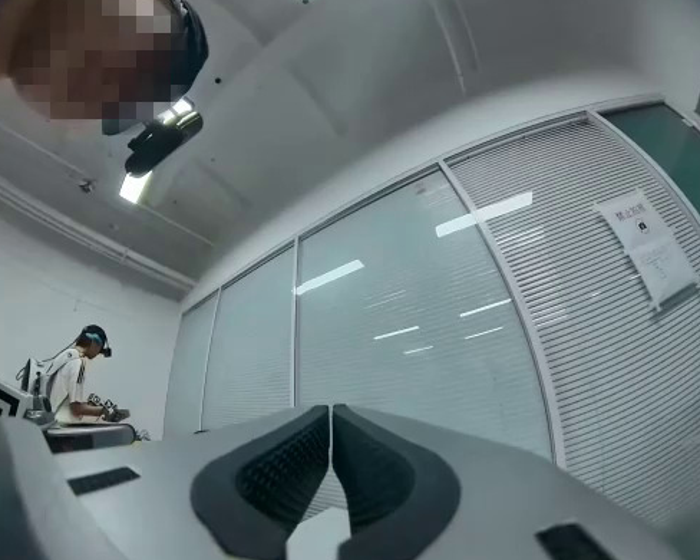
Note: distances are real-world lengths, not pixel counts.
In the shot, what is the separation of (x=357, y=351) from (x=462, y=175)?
1.061m

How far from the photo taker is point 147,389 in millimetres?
1739

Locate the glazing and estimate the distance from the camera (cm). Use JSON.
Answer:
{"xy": [441, 323], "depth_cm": 82.6}

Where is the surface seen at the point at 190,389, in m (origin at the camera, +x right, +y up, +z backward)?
(-1.546, -1.046, -1.619)

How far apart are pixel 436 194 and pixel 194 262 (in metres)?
3.541

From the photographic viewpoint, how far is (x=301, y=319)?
1.228m

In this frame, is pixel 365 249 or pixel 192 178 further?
pixel 192 178

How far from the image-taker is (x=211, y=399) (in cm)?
138.1

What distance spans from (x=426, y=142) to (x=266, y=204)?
169.6 cm

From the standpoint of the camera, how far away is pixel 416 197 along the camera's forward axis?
1.179m

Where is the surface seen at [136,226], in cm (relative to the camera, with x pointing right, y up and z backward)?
(-302.9, 86.9, -229.0)

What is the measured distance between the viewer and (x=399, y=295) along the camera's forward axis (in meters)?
0.980

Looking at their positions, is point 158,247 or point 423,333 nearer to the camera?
point 423,333

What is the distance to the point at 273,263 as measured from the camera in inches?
65.19

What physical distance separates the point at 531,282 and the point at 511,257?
126 millimetres

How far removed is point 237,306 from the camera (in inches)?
66.76

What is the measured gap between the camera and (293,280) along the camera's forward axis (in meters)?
1.420

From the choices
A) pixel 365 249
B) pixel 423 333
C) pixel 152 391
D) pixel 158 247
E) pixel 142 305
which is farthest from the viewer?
pixel 158 247
